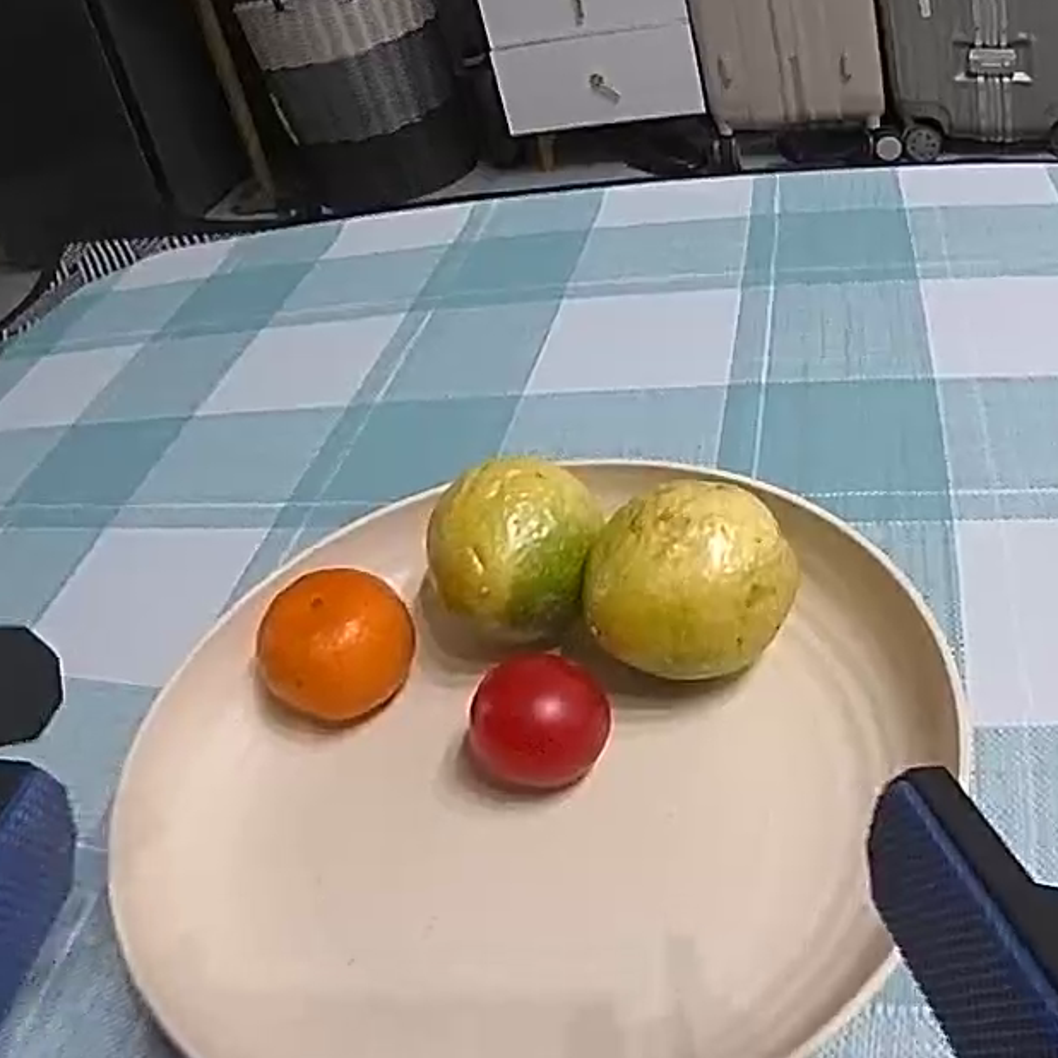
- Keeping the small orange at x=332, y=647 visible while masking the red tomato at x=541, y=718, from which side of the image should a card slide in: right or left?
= right
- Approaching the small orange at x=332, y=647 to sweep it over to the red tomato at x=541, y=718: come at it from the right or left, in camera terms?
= left
